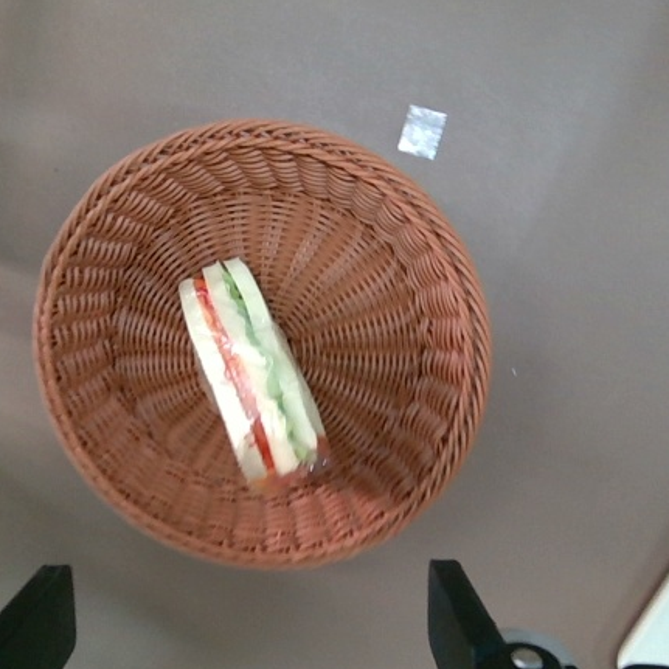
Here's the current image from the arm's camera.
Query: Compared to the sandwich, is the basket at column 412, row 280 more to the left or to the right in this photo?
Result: Right.
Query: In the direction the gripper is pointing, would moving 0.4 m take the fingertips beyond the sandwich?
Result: Yes.
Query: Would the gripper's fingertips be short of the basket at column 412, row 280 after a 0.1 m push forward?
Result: Yes.
